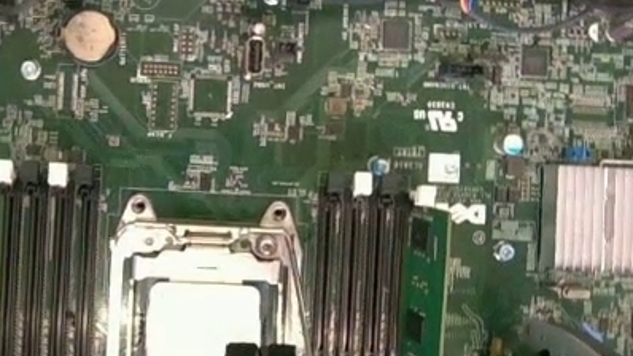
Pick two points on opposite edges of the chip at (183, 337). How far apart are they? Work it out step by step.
Actual size ≈ 4.2 cm
Edges: (145, 336), (253, 341)
Size in the image = √((253 - 145)² + (341 - 336)²) = 108 px
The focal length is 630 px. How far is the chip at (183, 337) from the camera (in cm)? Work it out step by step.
Distance from the camera = focal length · actual size / size in the image = 630 · 4.2 / 108 = 24.5 cm
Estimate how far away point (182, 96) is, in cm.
25.4
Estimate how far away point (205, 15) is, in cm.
25.5
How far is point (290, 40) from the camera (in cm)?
25.5
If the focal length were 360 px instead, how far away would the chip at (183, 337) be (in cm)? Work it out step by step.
Distance from the camera = focal length · actual size / size in the image = 360 · 4.2 / 108 = 14.0 cm
